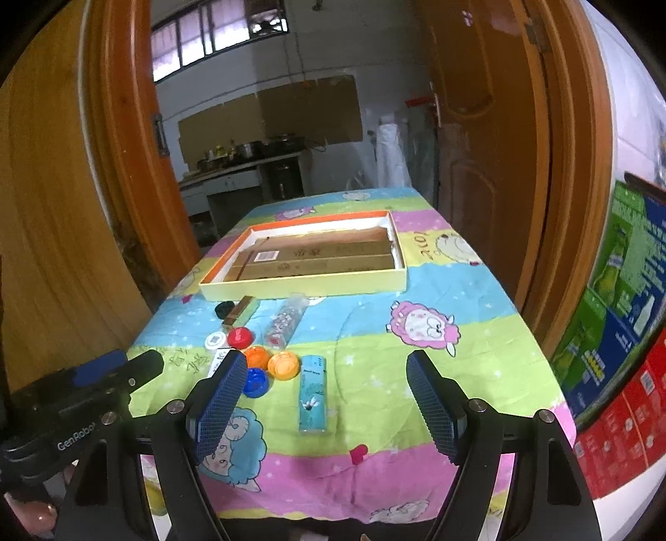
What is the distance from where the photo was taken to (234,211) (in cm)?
205.3

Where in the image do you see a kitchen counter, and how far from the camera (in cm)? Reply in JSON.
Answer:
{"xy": [245, 166], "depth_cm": 173.2}

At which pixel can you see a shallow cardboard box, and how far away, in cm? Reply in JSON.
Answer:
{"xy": [308, 287], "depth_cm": 33.4}

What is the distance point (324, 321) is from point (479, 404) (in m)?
0.23

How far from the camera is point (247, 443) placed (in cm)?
18.1

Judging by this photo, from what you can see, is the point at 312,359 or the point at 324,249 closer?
the point at 312,359

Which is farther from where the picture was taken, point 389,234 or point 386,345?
point 389,234

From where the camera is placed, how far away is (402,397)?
0.657ft

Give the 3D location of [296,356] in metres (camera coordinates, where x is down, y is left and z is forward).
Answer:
(0.074, 0.033, 0.260)

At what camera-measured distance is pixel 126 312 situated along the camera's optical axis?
0.32 metres

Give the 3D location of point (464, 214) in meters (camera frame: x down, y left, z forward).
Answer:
(-0.304, -0.585, 0.969)

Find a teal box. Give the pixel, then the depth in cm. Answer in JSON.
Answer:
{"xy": [312, 389], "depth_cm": 21.2}

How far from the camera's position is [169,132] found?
1.98 m

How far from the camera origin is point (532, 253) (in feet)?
1.71

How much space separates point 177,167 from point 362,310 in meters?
2.81

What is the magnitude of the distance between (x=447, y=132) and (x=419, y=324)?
1094 mm

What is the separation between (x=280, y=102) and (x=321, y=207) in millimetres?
1921

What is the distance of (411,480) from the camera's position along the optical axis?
139 millimetres

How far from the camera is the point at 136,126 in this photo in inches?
12.01

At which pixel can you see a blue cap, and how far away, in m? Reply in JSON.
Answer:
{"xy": [254, 381], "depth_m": 0.226}

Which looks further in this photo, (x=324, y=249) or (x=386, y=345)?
(x=324, y=249)
